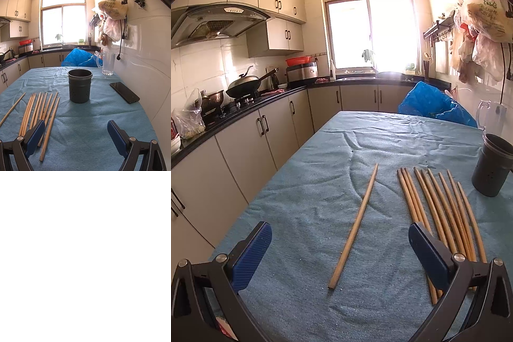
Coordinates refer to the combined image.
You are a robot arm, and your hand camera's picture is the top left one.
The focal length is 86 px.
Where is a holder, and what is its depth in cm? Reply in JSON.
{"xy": [79, 86], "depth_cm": 26.2}
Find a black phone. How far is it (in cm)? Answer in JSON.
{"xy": [124, 92], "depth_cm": 34.4}
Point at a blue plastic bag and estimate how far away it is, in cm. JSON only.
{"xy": [78, 57], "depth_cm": 85.1}
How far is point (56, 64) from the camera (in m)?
1.539
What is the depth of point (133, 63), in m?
0.469
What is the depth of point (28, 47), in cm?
131.3
